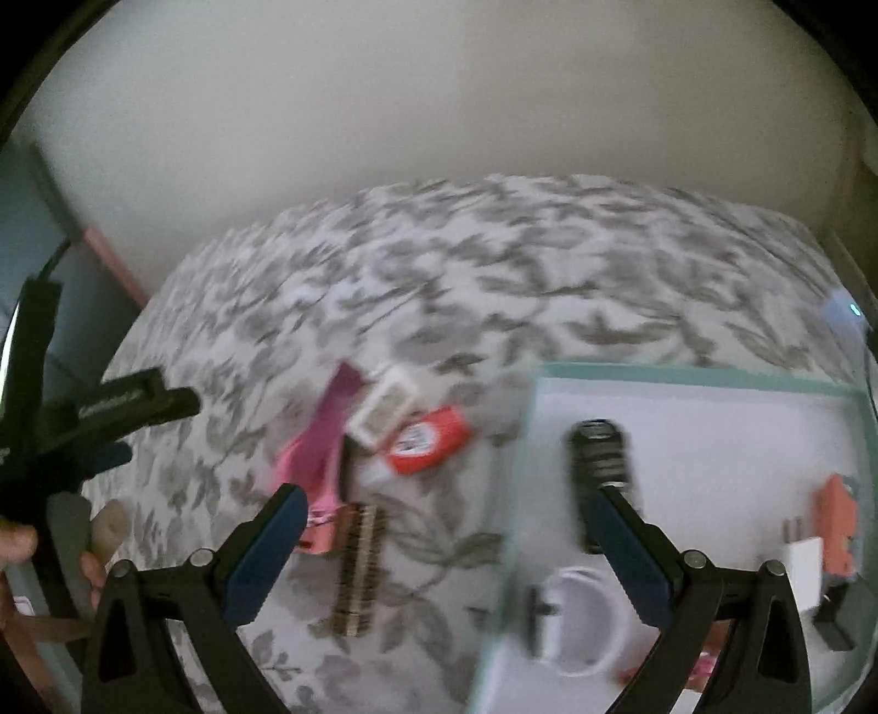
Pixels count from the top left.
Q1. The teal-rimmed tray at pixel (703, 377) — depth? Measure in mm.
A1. 159 millimetres.

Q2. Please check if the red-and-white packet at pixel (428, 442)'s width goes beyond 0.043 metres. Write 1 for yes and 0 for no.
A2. 0

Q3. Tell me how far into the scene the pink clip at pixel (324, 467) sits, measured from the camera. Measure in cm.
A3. 18.4 centimetres.

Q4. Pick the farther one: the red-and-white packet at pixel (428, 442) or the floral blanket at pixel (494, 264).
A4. The floral blanket.

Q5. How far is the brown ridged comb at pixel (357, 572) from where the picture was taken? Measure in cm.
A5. 15.9 centimetres.

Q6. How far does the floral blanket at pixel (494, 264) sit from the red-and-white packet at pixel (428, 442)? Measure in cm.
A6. 17.4 centimetres.

